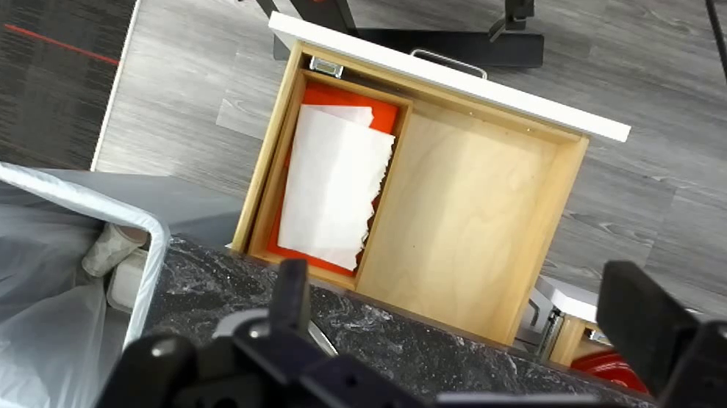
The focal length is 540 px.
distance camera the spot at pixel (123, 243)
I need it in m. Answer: 1.179
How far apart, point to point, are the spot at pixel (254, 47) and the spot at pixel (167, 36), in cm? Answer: 24.4
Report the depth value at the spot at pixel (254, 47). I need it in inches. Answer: 57.5
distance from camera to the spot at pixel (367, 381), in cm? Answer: 9.0
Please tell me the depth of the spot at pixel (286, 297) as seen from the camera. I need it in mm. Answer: 131
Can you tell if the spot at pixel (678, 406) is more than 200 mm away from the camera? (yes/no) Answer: no
